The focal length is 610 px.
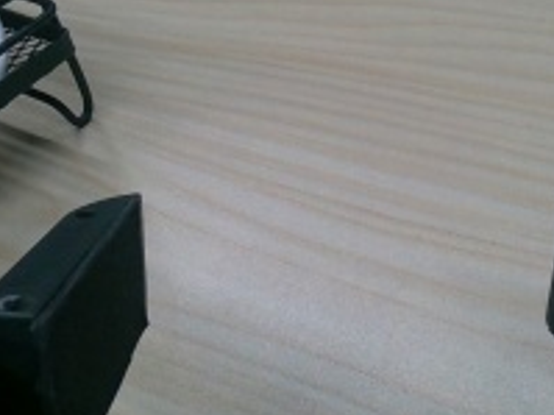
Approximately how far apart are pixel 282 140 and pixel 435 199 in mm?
48

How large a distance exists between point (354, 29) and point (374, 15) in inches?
0.45

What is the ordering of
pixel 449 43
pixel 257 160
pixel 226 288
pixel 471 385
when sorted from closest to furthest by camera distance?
pixel 471 385 < pixel 226 288 < pixel 257 160 < pixel 449 43

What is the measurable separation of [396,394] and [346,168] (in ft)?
0.217

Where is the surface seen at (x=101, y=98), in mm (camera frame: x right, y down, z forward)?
(-58, -36, 202)

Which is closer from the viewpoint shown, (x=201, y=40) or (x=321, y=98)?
(x=321, y=98)

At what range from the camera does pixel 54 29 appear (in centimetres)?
17.5

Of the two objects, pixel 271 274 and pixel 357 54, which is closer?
pixel 271 274

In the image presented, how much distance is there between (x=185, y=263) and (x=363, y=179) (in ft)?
0.173

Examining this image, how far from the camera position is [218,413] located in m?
0.127

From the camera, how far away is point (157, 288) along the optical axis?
0.491 ft

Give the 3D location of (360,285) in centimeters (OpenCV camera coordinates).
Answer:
(2.0, 1.8, 14.4)

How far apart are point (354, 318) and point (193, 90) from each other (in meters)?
0.099

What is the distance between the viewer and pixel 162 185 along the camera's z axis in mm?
172

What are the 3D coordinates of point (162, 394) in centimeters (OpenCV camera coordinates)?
(-2.4, 4.0, 13.2)

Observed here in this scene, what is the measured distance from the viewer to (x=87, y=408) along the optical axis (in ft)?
0.235

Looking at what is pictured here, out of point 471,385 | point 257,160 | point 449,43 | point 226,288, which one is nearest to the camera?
point 471,385

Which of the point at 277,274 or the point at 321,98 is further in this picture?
the point at 321,98

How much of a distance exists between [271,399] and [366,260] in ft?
0.134

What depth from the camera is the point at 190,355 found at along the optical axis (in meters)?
0.137

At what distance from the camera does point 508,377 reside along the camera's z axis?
0.413 feet

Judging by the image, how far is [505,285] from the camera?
14.0cm

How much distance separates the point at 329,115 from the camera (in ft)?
0.606
